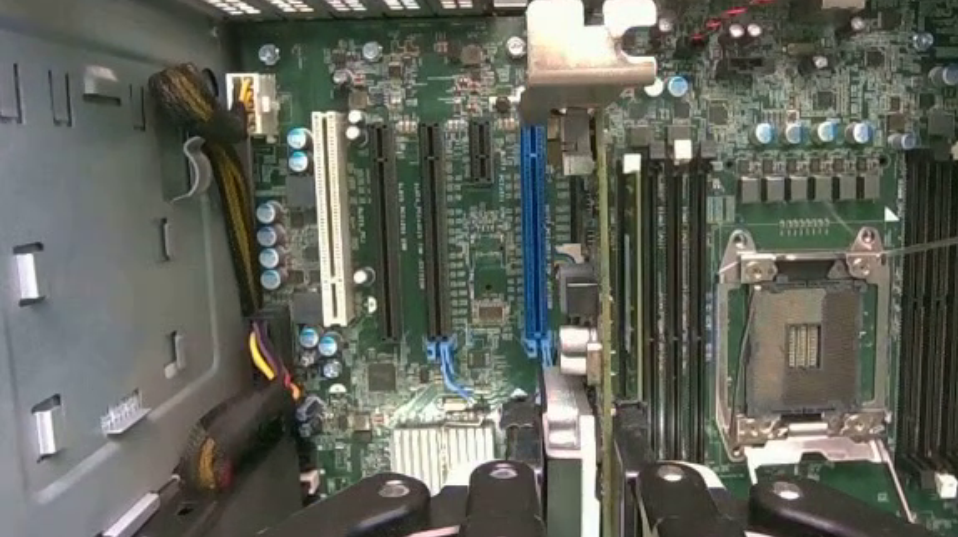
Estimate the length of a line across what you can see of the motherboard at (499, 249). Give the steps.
Actual size: about 26.4 cm
Endpoints: (260, 245), (889, 258)
Size in the image = sqrt((889 - 260)^2 + (258 - 245)^2) = 629 px
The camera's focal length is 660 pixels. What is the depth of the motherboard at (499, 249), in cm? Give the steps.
Distance = focal length * actual size / size in the image = 660 * 26.4 / 629 = 27.7 cm
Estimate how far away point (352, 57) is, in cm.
26.7
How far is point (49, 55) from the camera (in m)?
0.164
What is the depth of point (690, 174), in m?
0.271
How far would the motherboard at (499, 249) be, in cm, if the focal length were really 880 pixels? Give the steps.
Distance = focal length * actual size / size in the image = 880 * 26.4 / 629 = 36.9 cm
